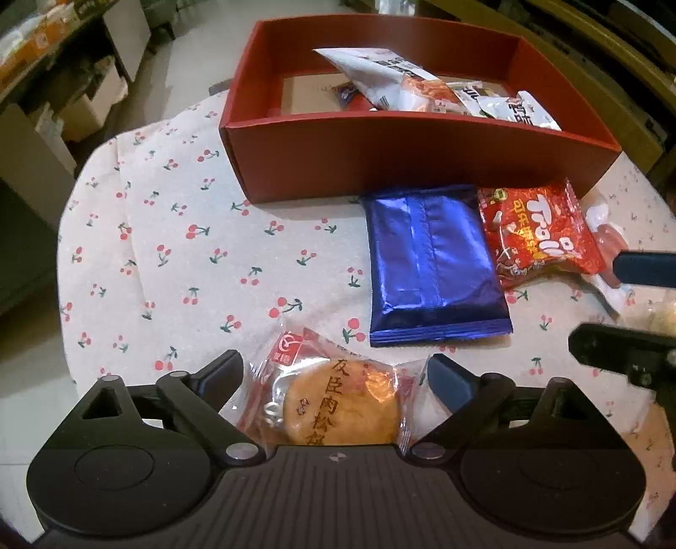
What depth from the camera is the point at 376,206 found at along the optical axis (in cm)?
18.9

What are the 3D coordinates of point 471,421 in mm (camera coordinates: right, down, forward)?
(33, 34, 68)

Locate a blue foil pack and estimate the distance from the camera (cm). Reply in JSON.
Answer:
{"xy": [431, 262], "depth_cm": 16.9}

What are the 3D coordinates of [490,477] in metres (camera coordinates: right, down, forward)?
(0.028, 0.036, 0.045)

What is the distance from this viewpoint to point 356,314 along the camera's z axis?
17.4cm

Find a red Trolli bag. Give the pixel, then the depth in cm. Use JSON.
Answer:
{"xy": [537, 232], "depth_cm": 18.0}

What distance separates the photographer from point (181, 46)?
0.954 m

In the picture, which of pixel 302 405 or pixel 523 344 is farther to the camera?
pixel 523 344

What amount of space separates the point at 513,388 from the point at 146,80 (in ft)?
4.349

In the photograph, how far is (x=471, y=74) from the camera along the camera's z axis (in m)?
0.273

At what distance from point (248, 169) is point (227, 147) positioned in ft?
0.069

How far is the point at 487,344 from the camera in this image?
16.7 centimetres

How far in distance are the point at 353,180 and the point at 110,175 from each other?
21.2 cm

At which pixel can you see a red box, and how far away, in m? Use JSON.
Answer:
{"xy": [380, 156], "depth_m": 0.172}

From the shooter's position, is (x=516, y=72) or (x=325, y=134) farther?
(x=516, y=72)

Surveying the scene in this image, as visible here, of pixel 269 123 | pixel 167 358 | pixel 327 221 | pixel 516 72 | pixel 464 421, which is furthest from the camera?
pixel 516 72

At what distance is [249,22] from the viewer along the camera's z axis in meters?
1.019

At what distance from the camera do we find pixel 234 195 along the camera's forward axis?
21.0cm

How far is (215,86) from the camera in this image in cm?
32.3

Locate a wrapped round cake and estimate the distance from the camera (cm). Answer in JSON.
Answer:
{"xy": [338, 406], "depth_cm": 12.4}

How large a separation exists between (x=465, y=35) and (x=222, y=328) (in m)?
0.350
